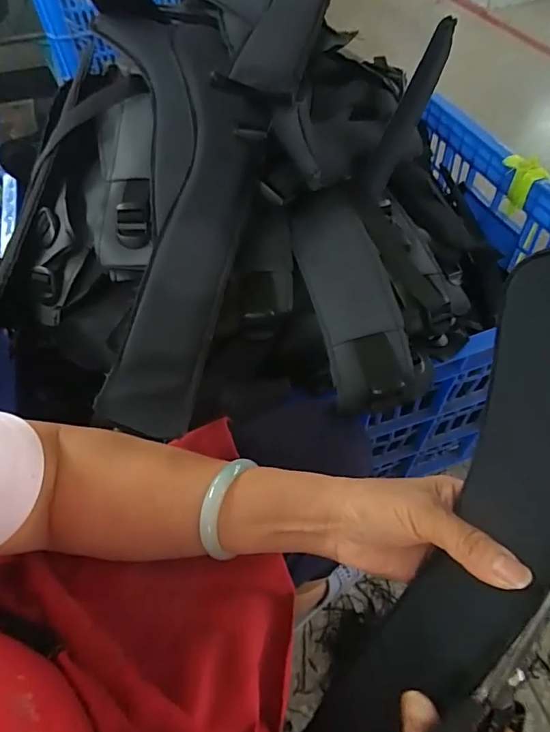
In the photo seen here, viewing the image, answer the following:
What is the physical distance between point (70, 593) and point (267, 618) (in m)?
0.156

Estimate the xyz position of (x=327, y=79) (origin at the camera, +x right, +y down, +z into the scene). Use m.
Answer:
(0.058, -0.317, 0.519)

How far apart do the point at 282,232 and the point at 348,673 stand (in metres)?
0.343

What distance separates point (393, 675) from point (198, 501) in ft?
0.529

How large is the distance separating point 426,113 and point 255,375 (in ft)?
2.449

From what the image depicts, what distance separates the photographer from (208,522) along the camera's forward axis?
0.324 m

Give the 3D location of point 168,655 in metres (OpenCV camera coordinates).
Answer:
(-0.076, 0.207, 0.336)

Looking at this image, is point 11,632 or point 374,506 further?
point 11,632

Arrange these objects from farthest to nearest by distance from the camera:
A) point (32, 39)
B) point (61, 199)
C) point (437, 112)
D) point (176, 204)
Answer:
point (32, 39) → point (437, 112) → point (61, 199) → point (176, 204)

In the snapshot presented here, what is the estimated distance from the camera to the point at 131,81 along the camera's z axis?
498 mm

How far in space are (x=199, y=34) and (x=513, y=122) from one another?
1692mm

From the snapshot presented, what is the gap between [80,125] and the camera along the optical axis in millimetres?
496

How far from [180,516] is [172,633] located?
9.0 cm

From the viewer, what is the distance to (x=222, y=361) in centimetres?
40.5

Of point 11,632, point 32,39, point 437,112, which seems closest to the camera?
point 11,632

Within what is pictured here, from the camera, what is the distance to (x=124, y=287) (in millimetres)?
441

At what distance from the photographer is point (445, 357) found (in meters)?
0.526

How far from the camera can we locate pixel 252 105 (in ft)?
1.329

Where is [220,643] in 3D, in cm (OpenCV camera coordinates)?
(-4.1, 21.0, 35.5)

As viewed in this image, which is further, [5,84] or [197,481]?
[5,84]

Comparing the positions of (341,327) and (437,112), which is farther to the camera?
(437,112)

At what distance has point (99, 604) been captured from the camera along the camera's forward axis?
1.077ft

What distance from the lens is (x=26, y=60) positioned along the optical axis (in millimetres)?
1680
